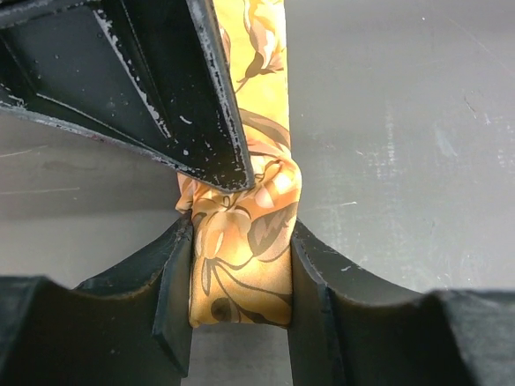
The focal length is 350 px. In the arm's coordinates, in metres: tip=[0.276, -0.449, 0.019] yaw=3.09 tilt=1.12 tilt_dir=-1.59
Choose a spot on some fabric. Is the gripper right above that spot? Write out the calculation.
Fabric: pixel (242, 270)
Spot straight below the gripper: (239, 219)
Error right in the image ≈ 0.003 m
Error up in the image ≈ -0.021 m
Image right, in the arm's axes = (cos(yaw), sin(yaw)) = (cos(3.09), sin(3.09)) = (-0.999, 0.052)
Image up, in the arm's axes = (-sin(yaw), cos(yaw)) = (-0.052, -0.999)
Move = error right * image right + error up * image up = 0.003 * (-0.999, 0.052) + (-0.021) * (-0.052, -0.999) = (-0.002, 0.021) m
New position = tip + move = (0.276, -0.449) + (-0.002, 0.021) = (0.274, -0.428) m
Length of the move = sqrt((-0.002)^2 + 0.021^2) = 0.021 m
Lined up (within 0.02 m)? 0.021 >= 0.02, so no
